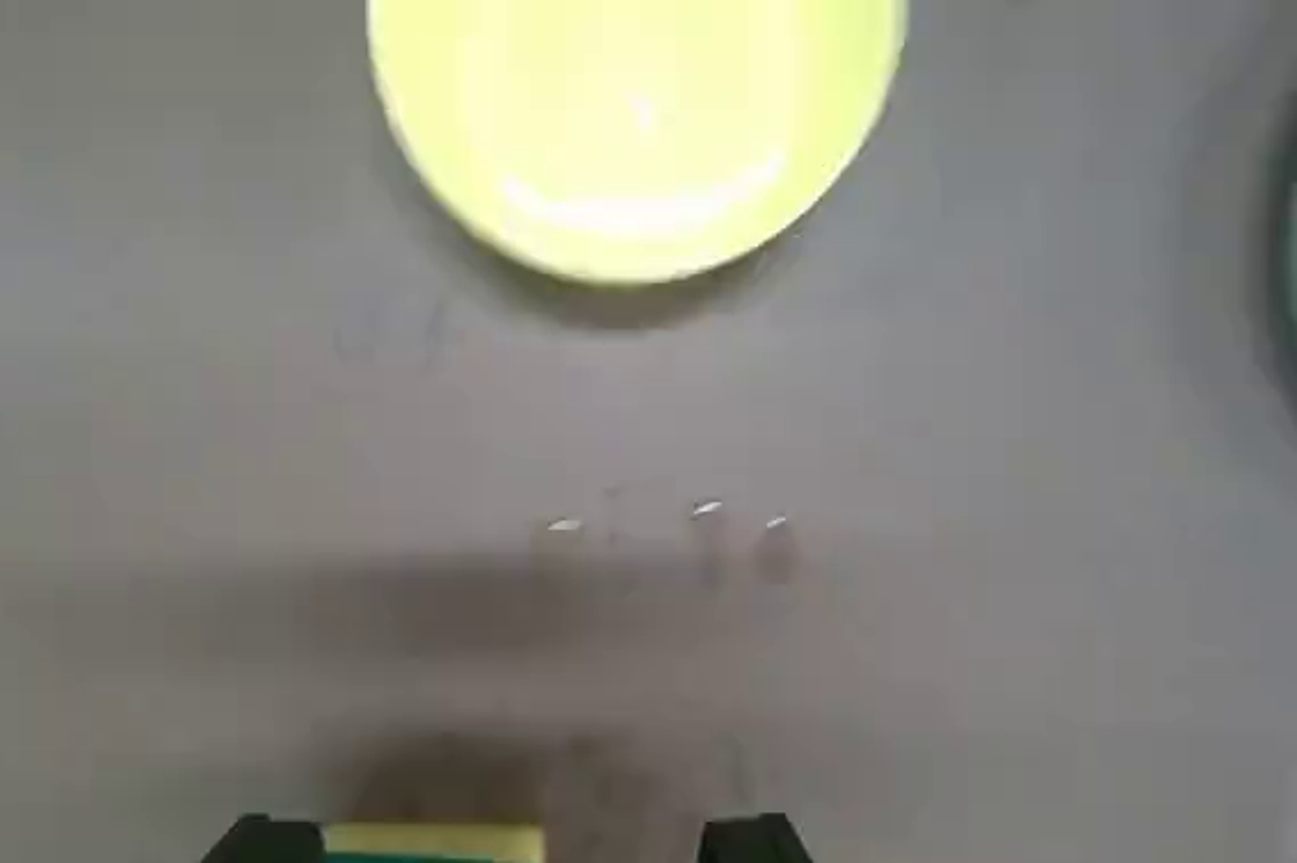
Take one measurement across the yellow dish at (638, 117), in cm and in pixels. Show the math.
Real size ≈ 10.5 cm
Edge pixels: (398, 142), (864, 142)
Apparent size = 864 - 398 = 466 px
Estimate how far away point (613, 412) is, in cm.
25.5
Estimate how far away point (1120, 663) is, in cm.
26.4
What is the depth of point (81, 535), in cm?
26.3
